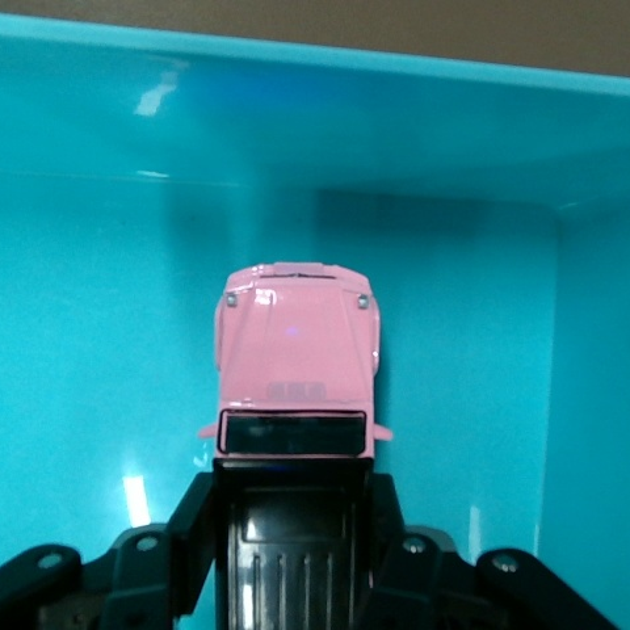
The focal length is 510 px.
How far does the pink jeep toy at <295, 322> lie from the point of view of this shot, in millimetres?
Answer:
164 mm
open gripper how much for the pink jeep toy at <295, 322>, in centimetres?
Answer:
5.1 cm
